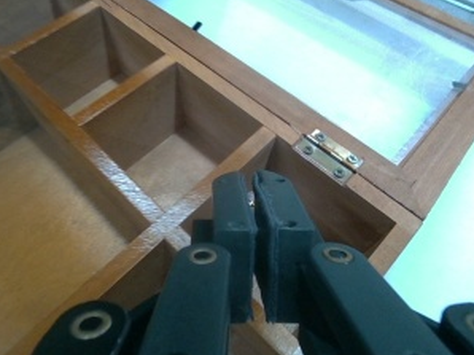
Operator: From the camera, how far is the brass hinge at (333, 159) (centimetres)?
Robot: The depth of the brass hinge at (333, 159) is 13.9 centimetres.
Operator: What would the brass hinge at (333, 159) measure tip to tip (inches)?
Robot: The actual length of the brass hinge at (333, 159) is close to 1.0 inches.
